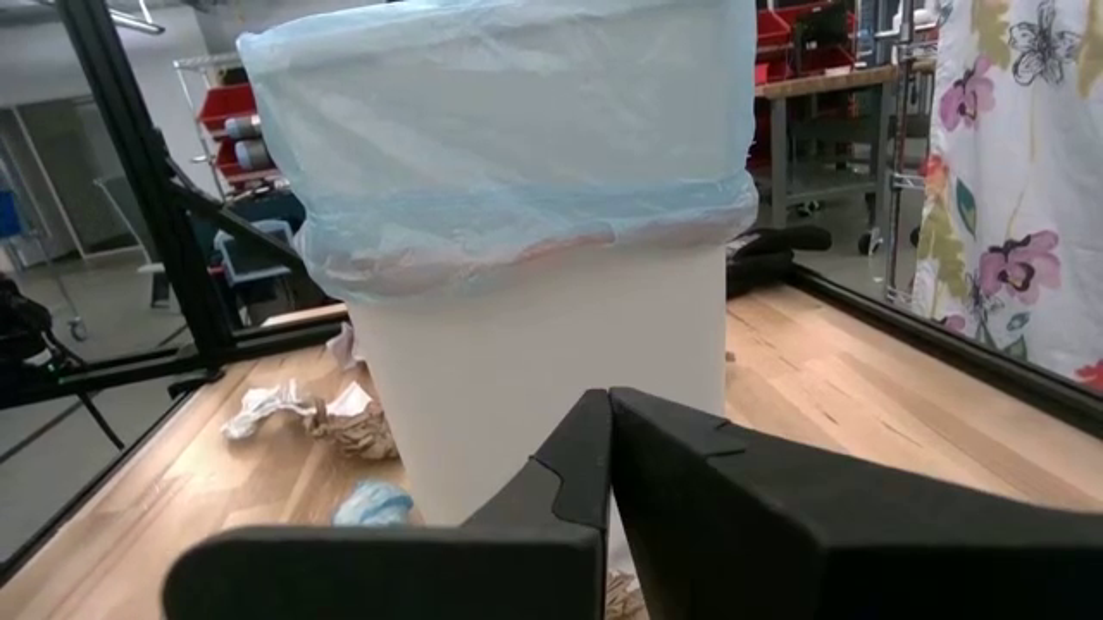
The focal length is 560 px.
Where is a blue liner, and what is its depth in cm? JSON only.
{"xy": [502, 157], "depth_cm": 22.5}
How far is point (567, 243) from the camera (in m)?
0.235
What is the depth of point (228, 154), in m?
2.759
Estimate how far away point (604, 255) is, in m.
0.244
